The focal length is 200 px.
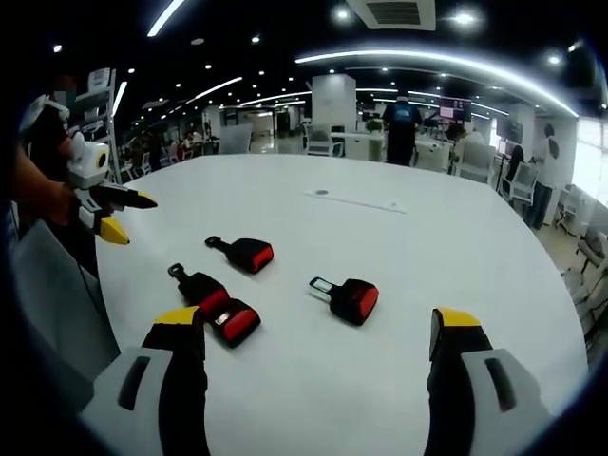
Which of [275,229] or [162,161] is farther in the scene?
[162,161]

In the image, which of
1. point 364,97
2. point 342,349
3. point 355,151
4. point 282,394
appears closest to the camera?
point 282,394

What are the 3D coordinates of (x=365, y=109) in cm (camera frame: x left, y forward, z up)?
(-162.9, 506.8, 339.1)

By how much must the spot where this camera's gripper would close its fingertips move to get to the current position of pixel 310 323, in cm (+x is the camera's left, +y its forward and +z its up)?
(0.4, 9.4, -5.5)

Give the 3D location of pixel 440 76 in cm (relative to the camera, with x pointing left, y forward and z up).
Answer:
(-350.8, 340.1, 399.7)

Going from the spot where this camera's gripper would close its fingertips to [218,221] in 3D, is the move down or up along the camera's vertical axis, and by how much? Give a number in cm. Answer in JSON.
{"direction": "up", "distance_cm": 7.0}

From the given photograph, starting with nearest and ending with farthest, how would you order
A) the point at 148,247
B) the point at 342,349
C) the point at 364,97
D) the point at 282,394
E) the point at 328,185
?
the point at 282,394 < the point at 342,349 < the point at 148,247 < the point at 328,185 < the point at 364,97

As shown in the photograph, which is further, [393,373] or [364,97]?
[364,97]

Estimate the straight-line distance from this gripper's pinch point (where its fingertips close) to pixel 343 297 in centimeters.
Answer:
10.6

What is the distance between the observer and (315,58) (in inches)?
153.01

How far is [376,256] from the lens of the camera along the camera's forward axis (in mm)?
327

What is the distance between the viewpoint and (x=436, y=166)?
8.393 ft

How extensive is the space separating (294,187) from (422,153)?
282.9 centimetres

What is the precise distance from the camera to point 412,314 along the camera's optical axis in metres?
0.214

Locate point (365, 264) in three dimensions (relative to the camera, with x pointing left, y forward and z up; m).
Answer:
(-0.089, 0.311, -0.064)

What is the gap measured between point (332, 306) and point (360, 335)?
5.1 cm

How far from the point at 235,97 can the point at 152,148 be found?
3358 mm

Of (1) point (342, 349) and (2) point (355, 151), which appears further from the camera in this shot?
(2) point (355, 151)

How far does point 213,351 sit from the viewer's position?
17.7 centimetres

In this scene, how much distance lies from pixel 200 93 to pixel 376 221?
7.181m

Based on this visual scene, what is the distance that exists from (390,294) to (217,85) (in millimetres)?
7013

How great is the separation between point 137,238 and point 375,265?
1.938 feet

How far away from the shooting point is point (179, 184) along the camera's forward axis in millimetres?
884

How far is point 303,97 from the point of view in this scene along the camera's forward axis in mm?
5383

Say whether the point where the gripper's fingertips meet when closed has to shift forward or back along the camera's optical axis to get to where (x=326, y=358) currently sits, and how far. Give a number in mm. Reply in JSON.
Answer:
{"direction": "forward", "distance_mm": 50}

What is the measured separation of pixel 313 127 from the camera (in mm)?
3081

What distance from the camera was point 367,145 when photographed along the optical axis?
99.03 inches
